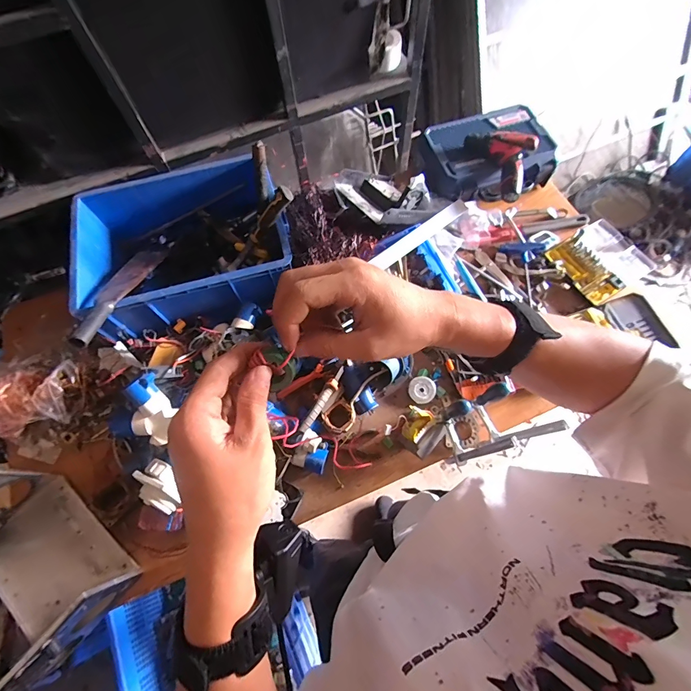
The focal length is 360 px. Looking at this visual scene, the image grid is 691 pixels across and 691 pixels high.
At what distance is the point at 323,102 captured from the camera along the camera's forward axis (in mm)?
997

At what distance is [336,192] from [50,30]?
58.9 cm

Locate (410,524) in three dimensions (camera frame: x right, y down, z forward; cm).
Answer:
(9.6, 26.2, 52.9)

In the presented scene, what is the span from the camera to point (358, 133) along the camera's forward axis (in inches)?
54.23

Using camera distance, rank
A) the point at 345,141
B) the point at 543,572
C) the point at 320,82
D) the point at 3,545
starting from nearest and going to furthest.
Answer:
the point at 543,572
the point at 3,545
the point at 320,82
the point at 345,141

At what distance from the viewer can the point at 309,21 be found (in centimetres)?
84.7

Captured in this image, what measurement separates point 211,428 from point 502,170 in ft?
3.42

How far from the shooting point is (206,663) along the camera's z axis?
0.20 metres

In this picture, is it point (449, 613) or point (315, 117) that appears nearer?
point (449, 613)

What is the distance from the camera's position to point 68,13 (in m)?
0.63

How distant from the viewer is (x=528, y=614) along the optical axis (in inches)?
9.71

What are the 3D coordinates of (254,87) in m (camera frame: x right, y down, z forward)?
(-0.229, -0.652, 0.912)

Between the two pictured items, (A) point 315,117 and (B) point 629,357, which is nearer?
(B) point 629,357

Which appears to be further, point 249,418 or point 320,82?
point 320,82

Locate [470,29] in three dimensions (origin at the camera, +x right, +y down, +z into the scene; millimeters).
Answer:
(533, -1348, 1536)

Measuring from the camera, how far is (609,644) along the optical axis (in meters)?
0.20

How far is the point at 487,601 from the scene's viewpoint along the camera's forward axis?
0.954 ft

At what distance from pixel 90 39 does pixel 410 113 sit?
2.715 feet

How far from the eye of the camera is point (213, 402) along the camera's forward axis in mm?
231

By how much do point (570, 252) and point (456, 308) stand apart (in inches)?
36.34

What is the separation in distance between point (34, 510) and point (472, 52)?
2196mm

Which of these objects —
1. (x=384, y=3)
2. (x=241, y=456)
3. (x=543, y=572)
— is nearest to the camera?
(x=241, y=456)

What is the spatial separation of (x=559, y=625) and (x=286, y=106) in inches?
44.85
